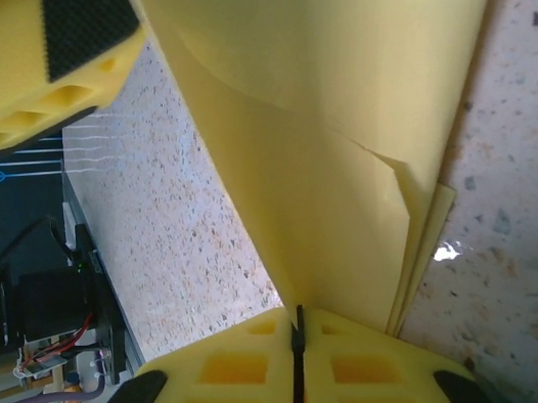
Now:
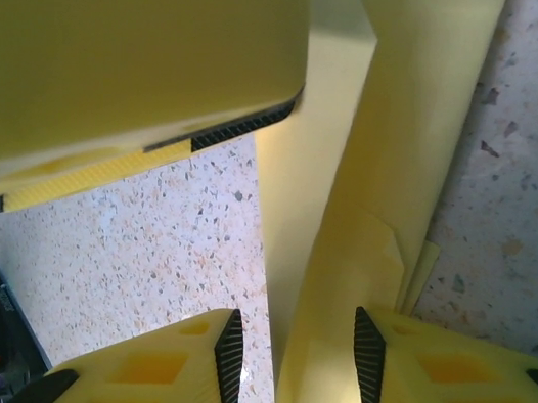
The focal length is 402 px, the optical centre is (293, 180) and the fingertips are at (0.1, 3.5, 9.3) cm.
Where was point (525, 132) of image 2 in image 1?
out of view
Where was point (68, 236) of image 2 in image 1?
[133, 201]
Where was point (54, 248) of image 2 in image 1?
[124, 213]
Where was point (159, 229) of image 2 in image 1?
[196, 185]
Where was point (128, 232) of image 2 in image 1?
[174, 192]
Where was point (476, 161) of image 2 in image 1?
[525, 43]
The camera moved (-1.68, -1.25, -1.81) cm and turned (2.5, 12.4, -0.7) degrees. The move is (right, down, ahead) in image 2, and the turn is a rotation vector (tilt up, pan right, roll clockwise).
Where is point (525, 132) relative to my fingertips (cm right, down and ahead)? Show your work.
Same point in image 1: out of view, so can't triangulate
Depth by eye ≈ 7.4 cm
Right of the camera = (x − centre x) × depth ÷ focal length = (525 − 293) × 7.4 ÷ 402 = 4.3 cm
Down from the camera = (y − centre y) × depth ÷ focal length = (132 − 180) × 7.4 ÷ 402 = -0.9 cm
Offset = (right, down, depth) − fingertips = (4.3, -0.9, 7.4) − (0.1, 3.5, 9.3) = (4.2, -4.4, -1.9) cm
Would closing now pinch that exact spot? no
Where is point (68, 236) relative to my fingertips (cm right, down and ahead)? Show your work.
Same point in image 1: (133, 201)
Lens distortion: small
Corrected for the turn = (133, 201) rotated by (-2.5, -12.4, 0.7) degrees = (20, 220)
Shift in x = 20 − 68 = -48 px
Pixels from centre = 20 − 293 = -273 px
Depth = (focal length × move right − pixels from centre × move ahead) ÷ shift = (402 × (-1.68) − (-273) × (-1.81)) ÷ (-48) = (-675.36 − 494.13) ÷ (-48) = -1169.49 ÷ (-48) = 24.4 cm
Right of the camera ≈ -13.8 cm
Down from the camera ≈ 3.5 cm
Offset = (right, down, depth) − fingertips = (-13.8, 3.5, 24.4) − (0.1, 3.5, 9.3) = (-13.9, 0.0, 15.1) cm
Would closing now pinch that exact spot? no
